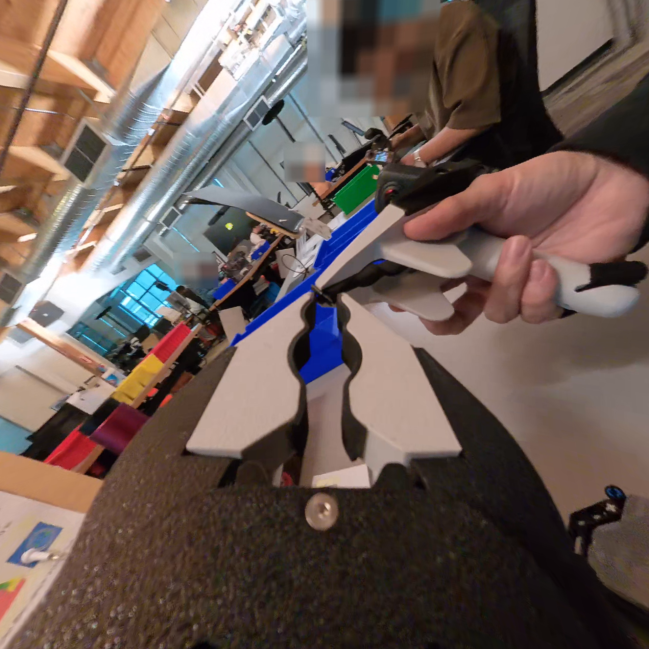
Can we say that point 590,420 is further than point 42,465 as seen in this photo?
No

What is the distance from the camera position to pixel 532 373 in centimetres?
24.0

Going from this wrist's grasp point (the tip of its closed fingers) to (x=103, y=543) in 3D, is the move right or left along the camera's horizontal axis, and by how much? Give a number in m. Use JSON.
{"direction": "left", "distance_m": 0.040}

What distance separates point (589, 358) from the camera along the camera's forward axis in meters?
0.218

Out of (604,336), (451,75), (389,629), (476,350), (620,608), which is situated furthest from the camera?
(451,75)

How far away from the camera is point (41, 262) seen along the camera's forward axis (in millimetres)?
3930

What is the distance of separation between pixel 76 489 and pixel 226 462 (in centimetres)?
36.9

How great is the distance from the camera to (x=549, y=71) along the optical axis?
2.703 metres

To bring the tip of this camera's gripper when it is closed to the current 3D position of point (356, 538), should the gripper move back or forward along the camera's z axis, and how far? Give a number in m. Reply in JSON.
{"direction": "back", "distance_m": 0.106}

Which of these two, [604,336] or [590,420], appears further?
[604,336]

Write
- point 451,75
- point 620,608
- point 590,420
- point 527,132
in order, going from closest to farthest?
point 620,608, point 590,420, point 451,75, point 527,132

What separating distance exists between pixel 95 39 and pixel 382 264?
4.576 m

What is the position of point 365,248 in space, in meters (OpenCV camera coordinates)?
(0.022, -0.041, 0.147)

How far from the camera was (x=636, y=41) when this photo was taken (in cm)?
233.9

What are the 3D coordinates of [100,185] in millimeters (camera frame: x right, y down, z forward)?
(-2753, -1714, 3347)

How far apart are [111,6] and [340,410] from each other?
446.0cm

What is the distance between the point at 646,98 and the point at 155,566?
268 millimetres

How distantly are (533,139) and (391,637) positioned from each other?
1255mm

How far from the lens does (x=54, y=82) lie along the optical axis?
2736 millimetres

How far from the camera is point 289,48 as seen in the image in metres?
4.457

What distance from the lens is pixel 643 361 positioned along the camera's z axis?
0.194m

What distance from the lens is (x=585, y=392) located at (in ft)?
0.669

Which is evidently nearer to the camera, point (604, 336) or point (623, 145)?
point (623, 145)

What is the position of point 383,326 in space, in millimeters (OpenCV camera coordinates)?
(24, 1, 109)

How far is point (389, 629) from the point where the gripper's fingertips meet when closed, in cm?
12.8

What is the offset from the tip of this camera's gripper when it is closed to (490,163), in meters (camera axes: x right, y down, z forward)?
(0.545, -0.515, 0.740)

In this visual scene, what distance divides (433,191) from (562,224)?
3.04 inches
